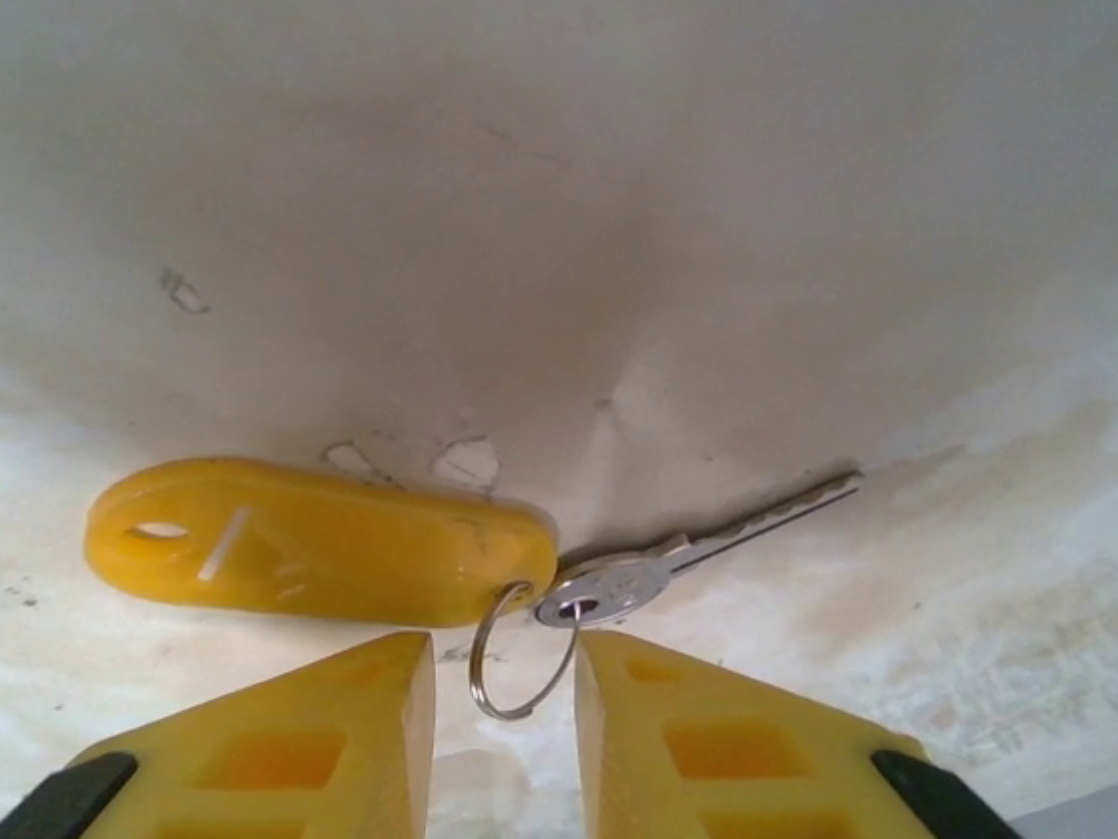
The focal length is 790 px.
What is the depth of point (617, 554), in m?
0.096
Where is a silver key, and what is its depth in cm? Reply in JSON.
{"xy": [607, 587], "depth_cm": 9.8}
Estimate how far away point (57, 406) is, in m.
0.060
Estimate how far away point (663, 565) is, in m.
0.098
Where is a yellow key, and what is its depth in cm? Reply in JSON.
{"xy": [227, 532], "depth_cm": 7.4}
